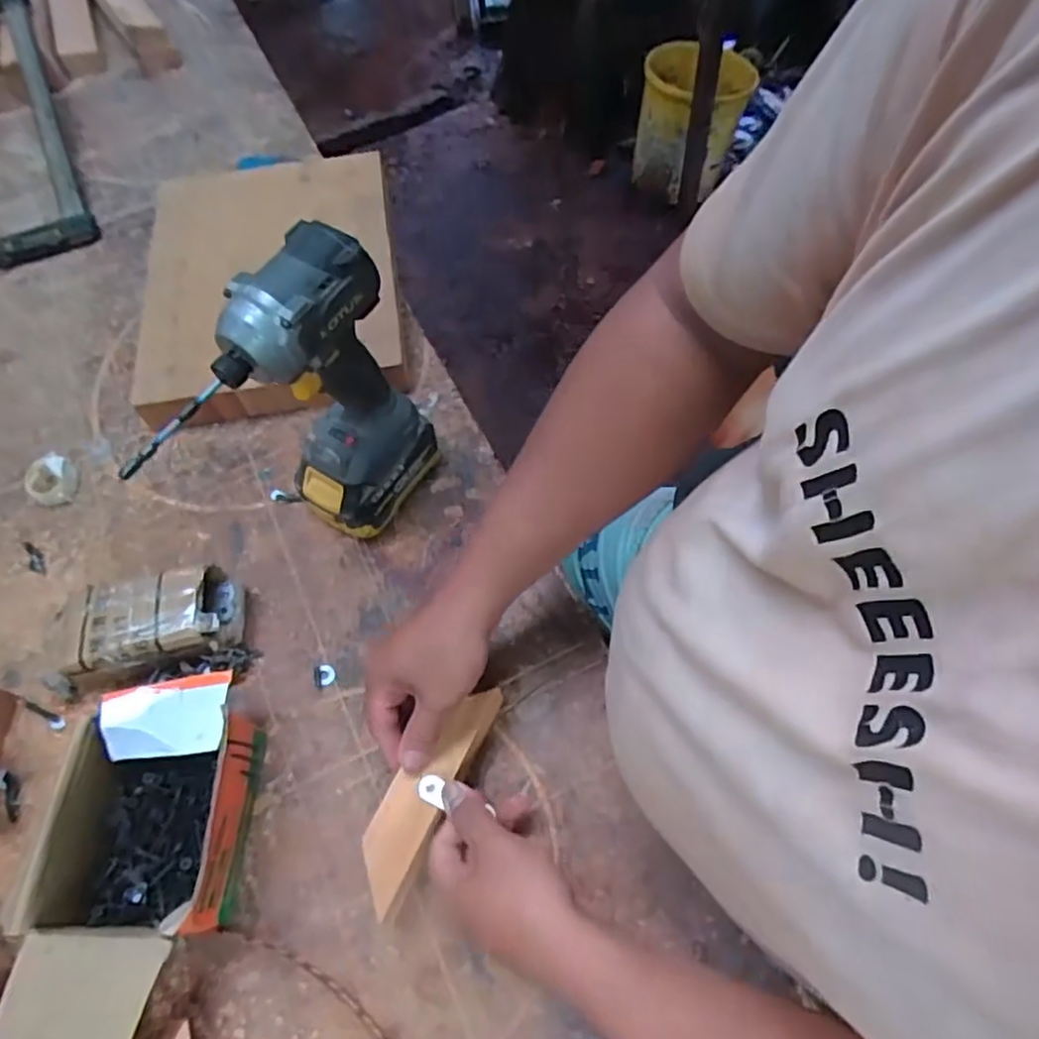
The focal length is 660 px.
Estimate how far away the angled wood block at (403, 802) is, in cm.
44.2
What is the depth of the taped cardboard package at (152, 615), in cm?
53.0
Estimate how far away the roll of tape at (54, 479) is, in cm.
61.7
